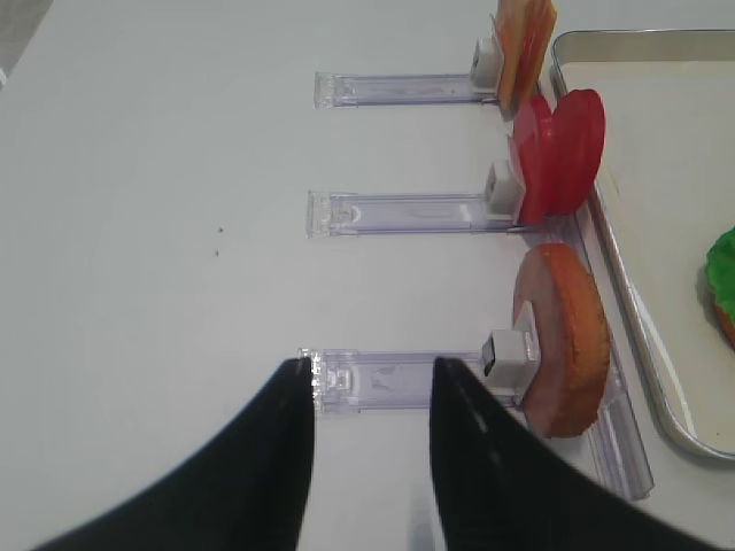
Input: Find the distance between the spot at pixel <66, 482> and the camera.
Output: Maybe 301 millimeters.
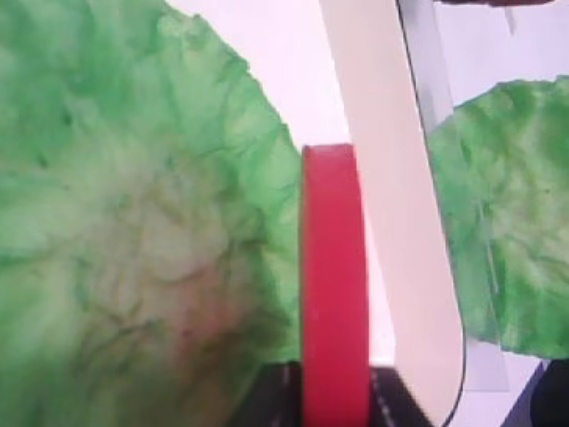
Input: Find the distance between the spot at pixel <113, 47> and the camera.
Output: Maybe 155 millimeters.
